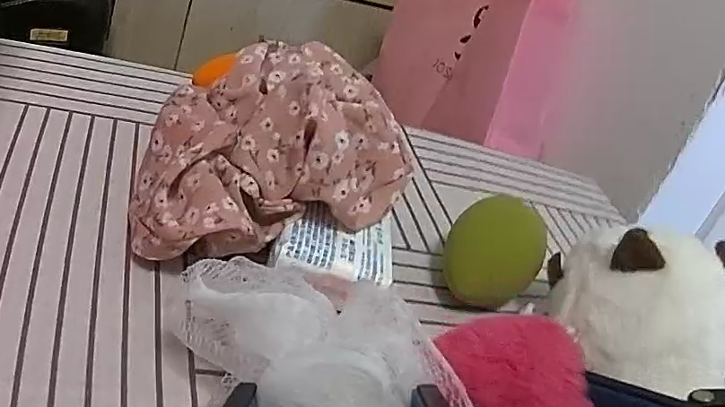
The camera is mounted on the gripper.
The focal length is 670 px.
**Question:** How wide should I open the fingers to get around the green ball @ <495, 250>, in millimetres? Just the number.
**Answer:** 40

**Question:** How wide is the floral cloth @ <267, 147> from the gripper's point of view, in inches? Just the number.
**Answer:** 3.9

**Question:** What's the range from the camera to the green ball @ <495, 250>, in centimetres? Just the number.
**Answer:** 25.4

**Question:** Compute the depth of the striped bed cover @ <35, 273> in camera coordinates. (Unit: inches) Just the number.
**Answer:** 7.8

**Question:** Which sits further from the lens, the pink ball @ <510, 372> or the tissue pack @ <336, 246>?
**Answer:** tissue pack

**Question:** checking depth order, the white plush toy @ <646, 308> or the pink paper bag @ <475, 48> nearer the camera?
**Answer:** white plush toy

